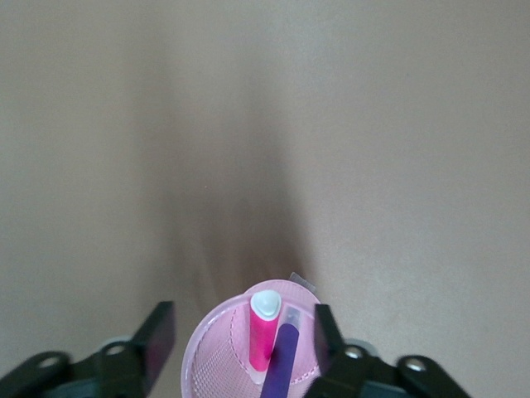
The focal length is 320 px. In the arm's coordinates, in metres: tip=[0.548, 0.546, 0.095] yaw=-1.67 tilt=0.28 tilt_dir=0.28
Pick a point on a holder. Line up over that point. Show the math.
Holder: pixel (211, 352)
Where the gripper would land: (246, 316)
Error right in the image ≈ -0.024 m
Error up in the image ≈ -0.024 m
Image right, in the arm's axes = (cos(yaw), sin(yaw)) = (cos(-1.67), sin(-1.67)) = (-0.099, -0.995)
Image up, in the arm's axes = (-sin(yaw), cos(yaw)) = (0.995, -0.099)
Move = error right * image right + error up * image up = -0.024 * (-0.099, -0.995) + (-0.024) * (0.995, -0.099) = (-0.022, 0.026) m
New position = tip + move = (0.548, 0.546) + (-0.022, 0.026) = (0.526, 0.572) m
Length of the move = sqrt((-0.022)^2 + 0.026^2) = 0.034 m
Lined up to begin with (within 0.02 m)? 0.034 >= 0.02, so no
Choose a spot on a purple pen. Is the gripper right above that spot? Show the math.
Purple pen: pixel (281, 369)
Where the gripper would land: (246, 316)
Error right in the image ≈ 0.017 m
Error up in the image ≈ -0.036 m
Image right, in the arm's axes = (cos(yaw), sin(yaw)) = (cos(-1.67), sin(-1.67)) = (-0.099, -0.995)
Image up, in the arm's axes = (-sin(yaw), cos(yaw)) = (0.995, -0.099)
Move = error right * image right + error up * image up = 0.017 * (-0.099, -0.995) + (-0.036) * (0.995, -0.099) = (-0.038, -0.013) m
New position = tip + move = (0.548, 0.546) + (-0.038, -0.013) = (0.510, 0.533) m
Length of the move = sqrt((-0.038)^2 + (-0.013)^2) = 0.040 m
Lined up (within 0.02 m)? 0.040 >= 0.02, so no
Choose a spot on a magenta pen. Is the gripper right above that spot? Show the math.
Magenta pen: pixel (262, 335)
Where the gripper would land: (246, 316)
Error right in the image ≈ 0.008 m
Error up in the image ≈ -0.011 m
Image right, in the arm's axes = (cos(yaw), sin(yaw)) = (cos(-1.67), sin(-1.67)) = (-0.099, -0.995)
Image up, in the arm's axes = (-sin(yaw), cos(yaw)) = (0.995, -0.099)
Move = error right * image right + error up * image up = 0.008 * (-0.099, -0.995) + (-0.011) * (0.995, -0.099) = (-0.012, -0.007) m
New position = tip + move = (0.548, 0.546) + (-0.012, -0.007) = (0.536, 0.539) m
Length of the move = sqrt((-0.012)^2 + (-0.007)^2) = 0.014 m
Lined up (within 0.02 m)? 0.014 < 0.02, so yes
